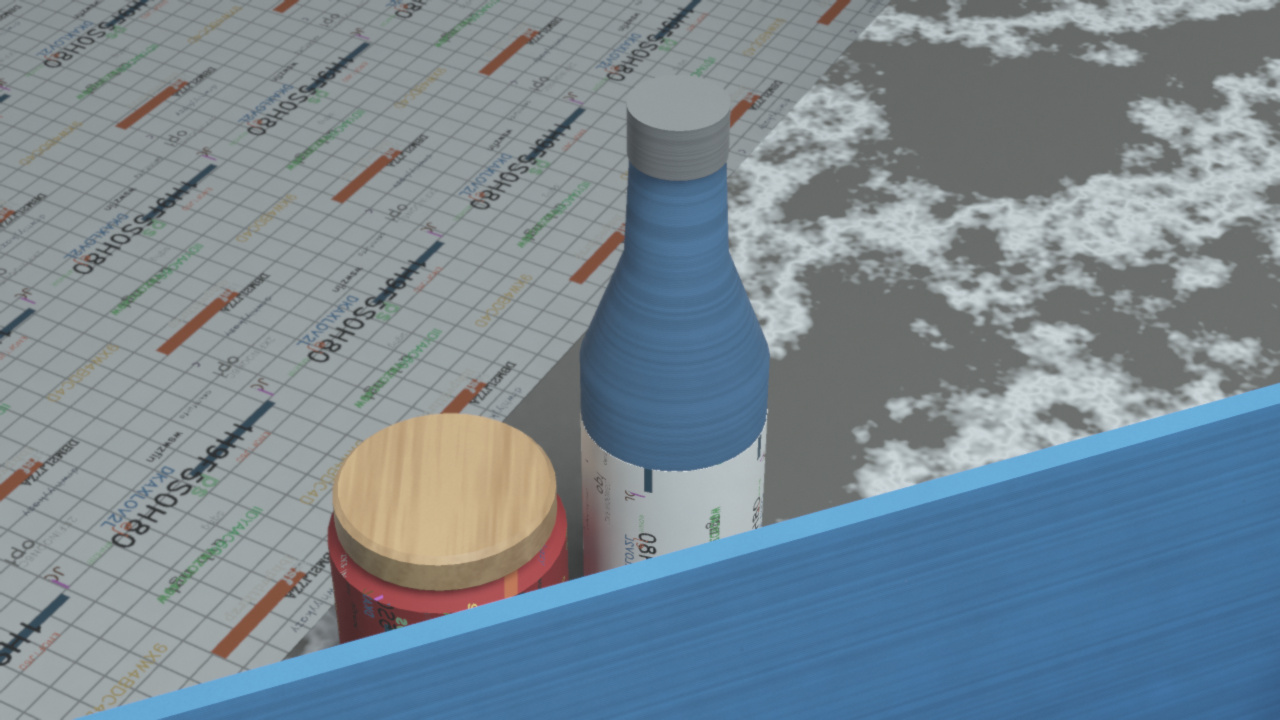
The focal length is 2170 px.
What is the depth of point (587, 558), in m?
0.726
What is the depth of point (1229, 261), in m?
0.953
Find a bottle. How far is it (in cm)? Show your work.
Location: (672, 348)
Edge pixels: (589, 326), (760, 326)
Size in the image = 760 − 589 = 171 px
Real size ≈ 5.3 cm
Depth = focal length × real size / size in the image = 2170 × 5.3 / 171 = 67.3 cm
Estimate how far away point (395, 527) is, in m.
0.684
